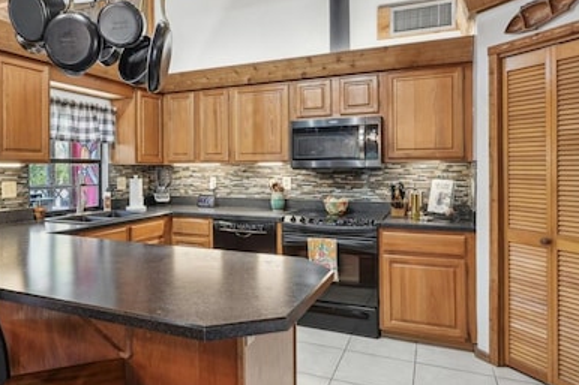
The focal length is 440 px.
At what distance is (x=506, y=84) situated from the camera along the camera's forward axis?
3.21 meters

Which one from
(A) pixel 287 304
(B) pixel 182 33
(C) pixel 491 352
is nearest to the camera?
(A) pixel 287 304

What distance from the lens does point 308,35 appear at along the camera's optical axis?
4513 millimetres

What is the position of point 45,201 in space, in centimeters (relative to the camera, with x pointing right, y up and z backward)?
(-220, -9, -372)

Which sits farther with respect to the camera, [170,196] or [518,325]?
[170,196]

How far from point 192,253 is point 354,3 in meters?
3.23

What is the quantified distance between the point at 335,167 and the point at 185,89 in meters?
1.83

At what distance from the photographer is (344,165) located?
4064 mm

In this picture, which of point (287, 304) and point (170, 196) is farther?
point (170, 196)

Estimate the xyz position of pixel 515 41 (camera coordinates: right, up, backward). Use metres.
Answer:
(1.45, 1.00, -3.10)

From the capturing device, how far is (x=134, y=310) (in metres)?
1.31

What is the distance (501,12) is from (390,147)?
4.29 feet

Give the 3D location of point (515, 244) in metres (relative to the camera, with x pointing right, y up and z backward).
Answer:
(1.46, -0.33, -3.24)

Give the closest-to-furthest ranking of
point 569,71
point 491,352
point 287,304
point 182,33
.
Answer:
point 287,304 → point 569,71 → point 491,352 → point 182,33

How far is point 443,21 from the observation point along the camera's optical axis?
4.14 m

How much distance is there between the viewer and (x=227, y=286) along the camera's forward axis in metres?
1.61

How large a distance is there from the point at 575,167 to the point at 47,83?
3.60 meters

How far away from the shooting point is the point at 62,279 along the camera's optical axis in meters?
1.64

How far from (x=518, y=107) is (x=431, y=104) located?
831 mm

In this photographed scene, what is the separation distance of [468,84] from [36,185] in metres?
3.74

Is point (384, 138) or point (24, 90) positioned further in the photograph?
point (384, 138)

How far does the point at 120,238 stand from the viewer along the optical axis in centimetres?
363

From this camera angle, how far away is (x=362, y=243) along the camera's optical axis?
371cm
